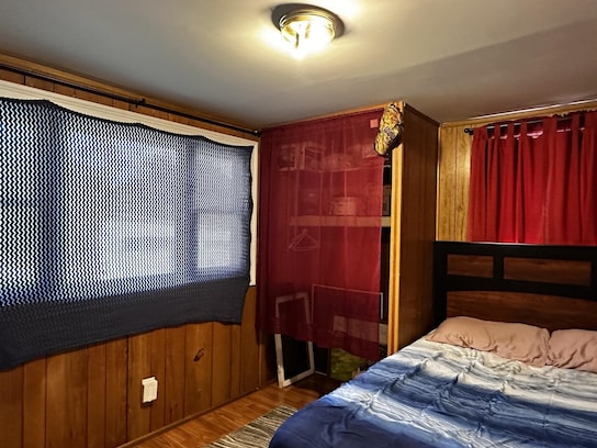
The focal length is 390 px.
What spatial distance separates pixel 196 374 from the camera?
3.06m

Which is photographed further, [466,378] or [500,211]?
[500,211]

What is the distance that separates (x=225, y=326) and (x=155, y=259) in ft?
2.95

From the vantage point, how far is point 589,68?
1997mm

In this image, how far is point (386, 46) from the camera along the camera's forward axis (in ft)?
5.97

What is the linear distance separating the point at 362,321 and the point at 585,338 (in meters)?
1.40

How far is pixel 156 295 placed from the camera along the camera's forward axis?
274cm

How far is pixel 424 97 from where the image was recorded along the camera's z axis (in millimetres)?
2536

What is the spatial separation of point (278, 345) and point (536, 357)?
207cm

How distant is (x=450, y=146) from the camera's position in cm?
315

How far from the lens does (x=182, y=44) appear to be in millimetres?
1885

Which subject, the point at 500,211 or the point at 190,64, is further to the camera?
the point at 500,211

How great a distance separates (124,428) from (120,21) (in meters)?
2.43

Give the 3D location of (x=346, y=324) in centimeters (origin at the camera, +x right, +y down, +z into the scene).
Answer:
(36, 75, 291)

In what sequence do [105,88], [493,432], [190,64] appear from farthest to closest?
1. [105,88]
2. [190,64]
3. [493,432]

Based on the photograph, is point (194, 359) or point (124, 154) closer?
point (124, 154)

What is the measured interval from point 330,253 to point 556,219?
63.2 inches

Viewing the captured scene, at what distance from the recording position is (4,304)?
6.78ft

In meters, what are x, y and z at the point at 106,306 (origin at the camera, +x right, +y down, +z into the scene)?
(-1.18, 0.51, 2.48)

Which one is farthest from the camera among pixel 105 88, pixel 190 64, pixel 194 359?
pixel 194 359

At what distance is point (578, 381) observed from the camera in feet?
6.90

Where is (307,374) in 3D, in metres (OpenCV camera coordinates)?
(0.09, 1.47, 3.82)

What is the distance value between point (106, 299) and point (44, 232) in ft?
1.79
